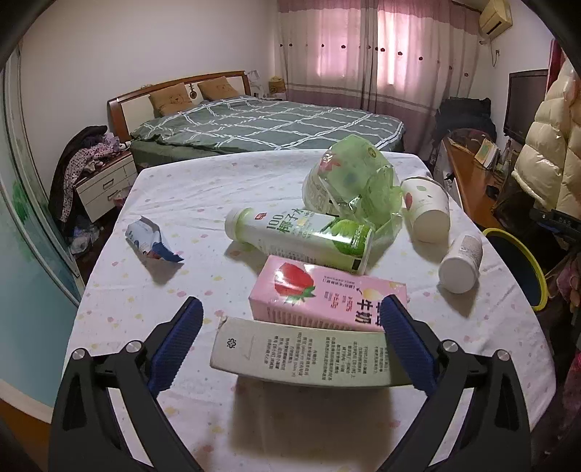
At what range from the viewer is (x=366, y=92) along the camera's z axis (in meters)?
2.373

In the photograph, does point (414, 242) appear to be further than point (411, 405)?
Yes

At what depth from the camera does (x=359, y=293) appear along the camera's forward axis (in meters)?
0.164

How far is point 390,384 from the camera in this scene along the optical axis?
0.088 meters

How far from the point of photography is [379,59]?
200.2 centimetres

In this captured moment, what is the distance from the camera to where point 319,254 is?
188mm

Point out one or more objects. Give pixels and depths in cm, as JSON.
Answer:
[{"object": "coconut drink bottle", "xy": [298, 236], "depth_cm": 19.5}, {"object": "worktop", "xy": [189, 189], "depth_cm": 35.3}, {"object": "pink strawberry milk carton", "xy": [326, 297], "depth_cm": 16.0}, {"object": "grey-white carton", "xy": [305, 354], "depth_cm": 10.4}]

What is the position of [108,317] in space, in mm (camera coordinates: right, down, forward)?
(-195, 84, 172)

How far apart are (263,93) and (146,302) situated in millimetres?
3635

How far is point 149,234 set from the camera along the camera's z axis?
24.8 centimetres

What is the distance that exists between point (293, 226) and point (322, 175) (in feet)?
0.214

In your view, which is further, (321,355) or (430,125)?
(430,125)

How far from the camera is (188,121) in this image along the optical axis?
161.2 centimetres

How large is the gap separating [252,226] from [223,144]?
1.033 metres

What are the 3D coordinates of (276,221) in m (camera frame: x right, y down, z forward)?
(-0.012, -0.017, 0.211)

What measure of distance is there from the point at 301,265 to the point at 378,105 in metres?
3.095

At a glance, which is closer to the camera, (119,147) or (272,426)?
(272,426)

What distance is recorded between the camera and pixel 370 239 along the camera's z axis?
0.618ft
